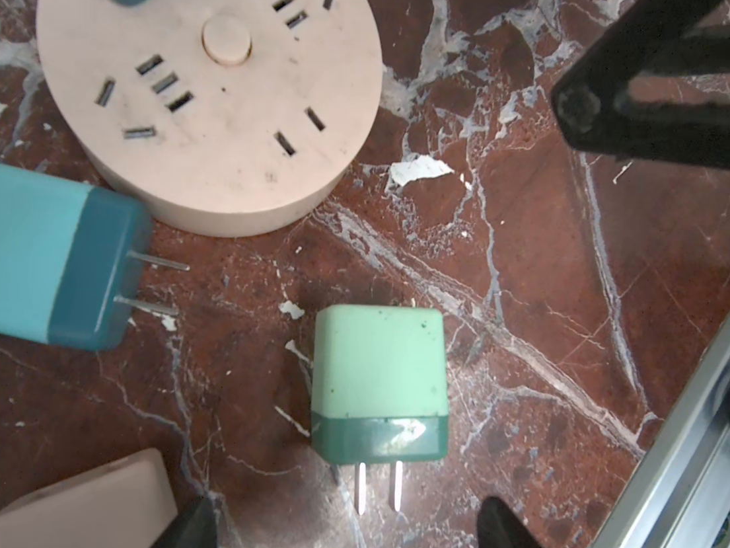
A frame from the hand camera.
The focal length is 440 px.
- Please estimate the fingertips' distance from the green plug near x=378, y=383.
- Around 45 mm to the green plug near x=378, y=383.
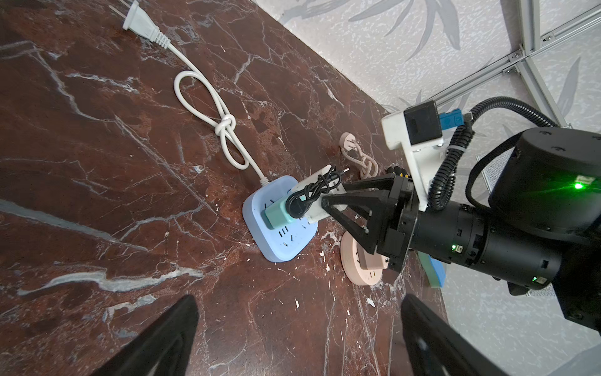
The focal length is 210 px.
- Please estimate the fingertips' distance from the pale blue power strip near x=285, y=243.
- Around 185 mm to the pale blue power strip near x=285, y=243.
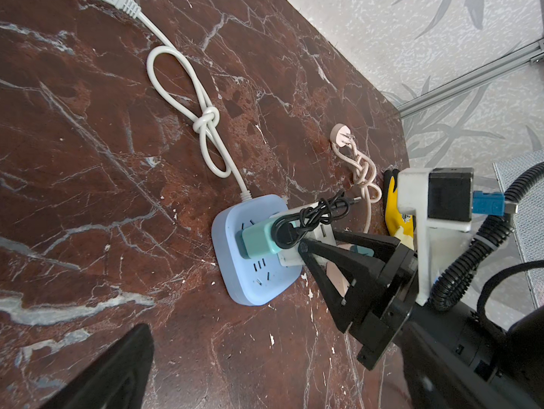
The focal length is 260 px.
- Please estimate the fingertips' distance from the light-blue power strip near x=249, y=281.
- Around 161 mm to the light-blue power strip near x=249, y=281.
